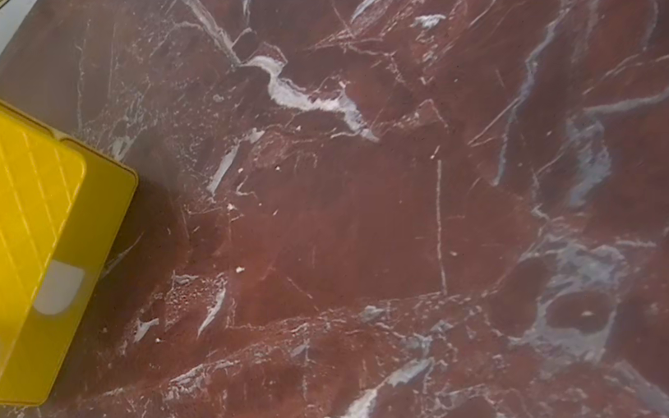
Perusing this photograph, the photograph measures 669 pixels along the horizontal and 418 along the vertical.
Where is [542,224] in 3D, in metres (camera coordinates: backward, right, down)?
(-0.268, 0.080, 0.008)

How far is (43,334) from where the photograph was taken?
1.182ft

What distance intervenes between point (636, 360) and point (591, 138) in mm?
84

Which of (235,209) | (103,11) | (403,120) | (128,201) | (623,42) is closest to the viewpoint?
(623,42)

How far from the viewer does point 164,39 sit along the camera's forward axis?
0.432m

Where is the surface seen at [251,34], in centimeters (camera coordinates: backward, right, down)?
(-38.5, -5.8, -10.6)

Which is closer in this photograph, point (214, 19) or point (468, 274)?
point (468, 274)

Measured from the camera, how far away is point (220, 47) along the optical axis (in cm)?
39.7

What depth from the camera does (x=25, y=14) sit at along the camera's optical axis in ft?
1.965

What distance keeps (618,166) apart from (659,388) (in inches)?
3.15

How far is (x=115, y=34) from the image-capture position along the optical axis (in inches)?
18.45

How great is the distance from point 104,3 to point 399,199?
0.344 meters

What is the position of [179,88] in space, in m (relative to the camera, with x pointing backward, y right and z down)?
(-0.408, -0.114, -0.083)

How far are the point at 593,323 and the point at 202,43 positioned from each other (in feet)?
0.958

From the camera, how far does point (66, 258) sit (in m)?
0.357

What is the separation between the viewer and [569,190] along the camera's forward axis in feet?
0.881

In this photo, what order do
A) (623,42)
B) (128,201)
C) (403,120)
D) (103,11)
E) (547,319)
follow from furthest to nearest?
1. (103,11)
2. (128,201)
3. (403,120)
4. (623,42)
5. (547,319)

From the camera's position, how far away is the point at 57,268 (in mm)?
351

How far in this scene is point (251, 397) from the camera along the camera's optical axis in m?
0.303

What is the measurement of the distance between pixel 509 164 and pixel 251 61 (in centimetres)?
17.5

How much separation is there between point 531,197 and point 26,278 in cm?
21.2

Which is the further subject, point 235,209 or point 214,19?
point 214,19
